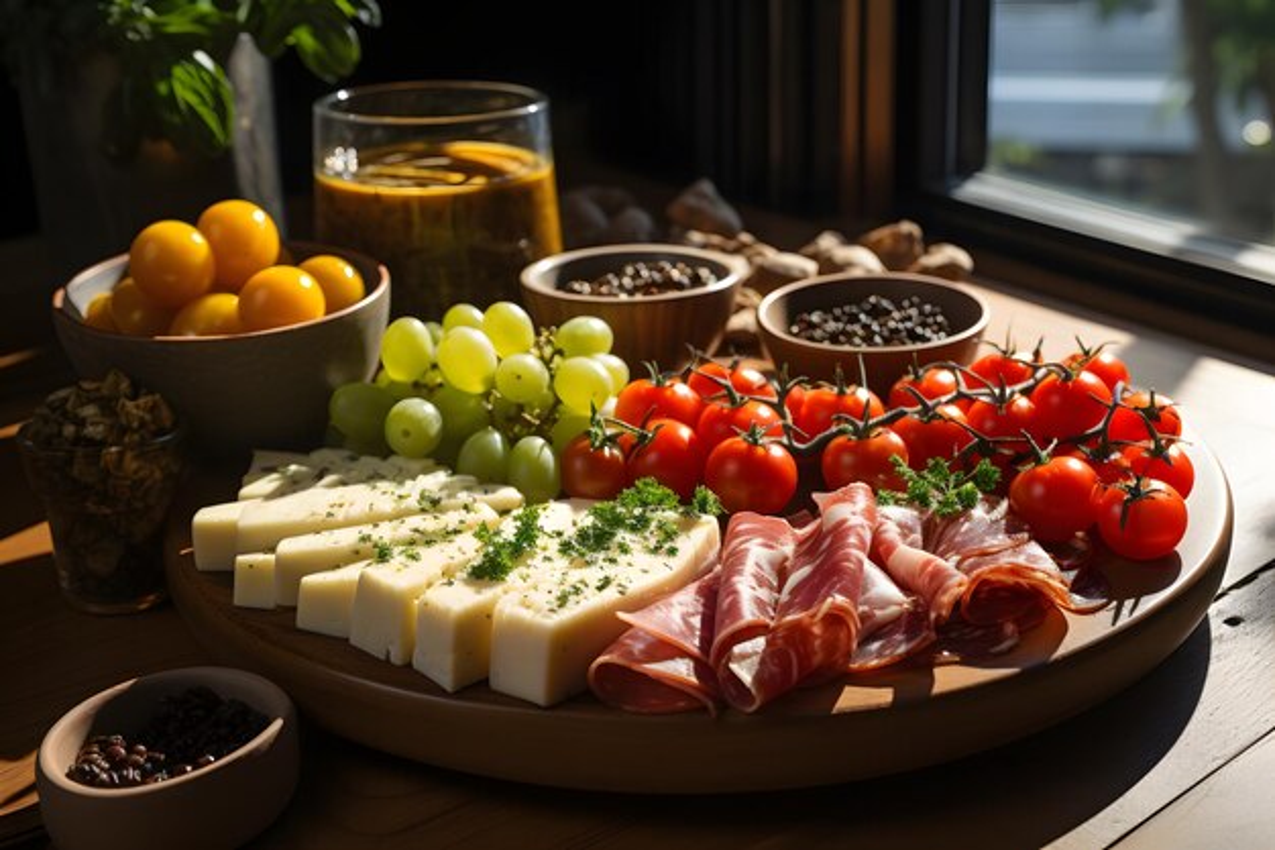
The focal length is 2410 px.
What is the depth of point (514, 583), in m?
0.775
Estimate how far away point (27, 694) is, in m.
0.818
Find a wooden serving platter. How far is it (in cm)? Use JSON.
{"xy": [728, 745], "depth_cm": 73.6}
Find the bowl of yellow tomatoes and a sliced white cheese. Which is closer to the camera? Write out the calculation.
Bowl of yellow tomatoes: pixel (229, 327), depth ≈ 91.4 cm
Sliced white cheese: pixel (589, 608), depth ≈ 75.5 cm
Comparison: 75.5 < 91.4
Answer: sliced white cheese
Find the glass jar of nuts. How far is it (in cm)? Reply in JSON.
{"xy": [104, 488], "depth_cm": 84.2}
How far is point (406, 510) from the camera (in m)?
0.832
